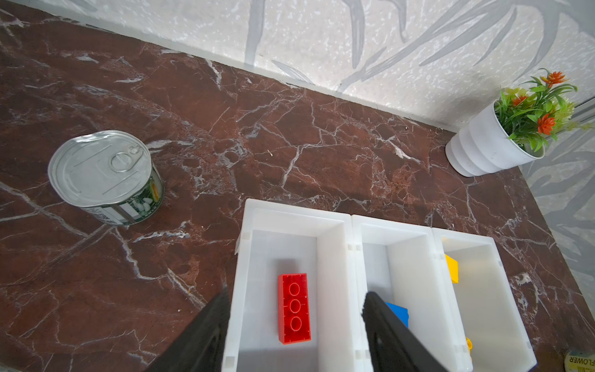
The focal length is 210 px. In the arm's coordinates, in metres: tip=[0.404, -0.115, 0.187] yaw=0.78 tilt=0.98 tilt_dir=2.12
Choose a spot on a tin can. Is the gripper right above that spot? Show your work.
Tin can: at (102, 172)
Spot straight below the gripper: (244, 303)
Offset right in the image: about -0.148 m
Offset up in the image: about 0.103 m
Image right, in the arm's axes = (cos(yaw), sin(yaw)) = (cos(0.78), sin(0.78)) = (0.711, 0.703)
Image up, in the arm's axes = (-sin(yaw), cos(yaw)) = (-0.703, 0.711)
Move = offset right * image right + offset up * image up = -0.148 * (0.711, 0.703) + 0.103 * (-0.703, 0.711) = (-0.178, -0.031) m
New position = tip + move = (0.404, -0.115) + (-0.178, -0.031) = (0.226, -0.146) m
Length of the move = sqrt((-0.178)^2 + (-0.031)^2) = 0.181 m
Lined up (within 0.02 m)? 0.181 >= 0.02, so no
